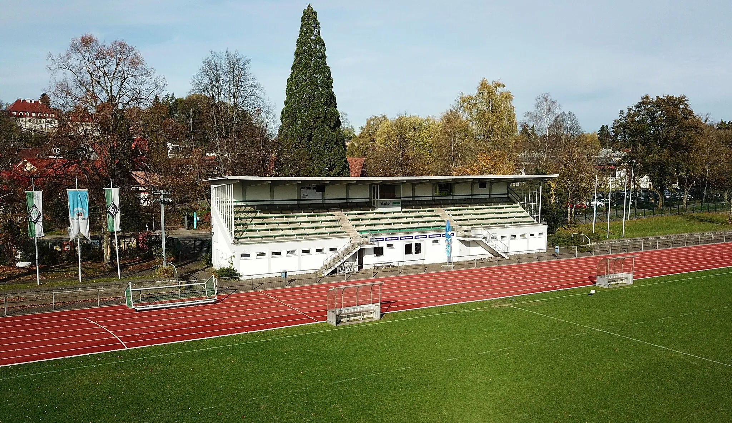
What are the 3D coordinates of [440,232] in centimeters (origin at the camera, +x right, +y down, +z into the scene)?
(556, 159, 3591)

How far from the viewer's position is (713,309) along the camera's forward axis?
22.3 m

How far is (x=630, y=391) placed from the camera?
1356 cm

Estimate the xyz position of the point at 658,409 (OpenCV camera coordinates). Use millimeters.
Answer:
(7626, 5147, 12492)

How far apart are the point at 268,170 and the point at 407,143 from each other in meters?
24.4

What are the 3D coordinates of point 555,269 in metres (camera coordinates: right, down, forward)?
(12.93, 3.97, 32.75)

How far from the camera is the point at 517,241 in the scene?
3919 cm

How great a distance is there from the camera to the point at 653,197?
7025 centimetres

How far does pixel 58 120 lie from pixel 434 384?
31.2 m

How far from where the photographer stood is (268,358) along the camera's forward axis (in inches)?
635

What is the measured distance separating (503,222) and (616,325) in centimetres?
2030

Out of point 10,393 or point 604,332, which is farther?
point 604,332

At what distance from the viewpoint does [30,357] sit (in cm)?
1678

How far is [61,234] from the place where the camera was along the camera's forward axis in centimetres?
4975

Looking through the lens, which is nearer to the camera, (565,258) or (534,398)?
(534,398)

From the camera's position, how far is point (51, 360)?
16.4 m

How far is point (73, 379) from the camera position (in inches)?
573

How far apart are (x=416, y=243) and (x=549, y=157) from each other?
139ft

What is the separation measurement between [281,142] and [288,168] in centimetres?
340

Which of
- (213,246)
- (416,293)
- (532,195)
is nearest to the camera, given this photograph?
(416,293)

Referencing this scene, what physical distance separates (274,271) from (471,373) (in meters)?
18.3

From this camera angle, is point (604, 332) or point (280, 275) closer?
point (604, 332)

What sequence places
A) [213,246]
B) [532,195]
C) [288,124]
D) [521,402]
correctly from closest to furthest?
[521,402]
[213,246]
[532,195]
[288,124]
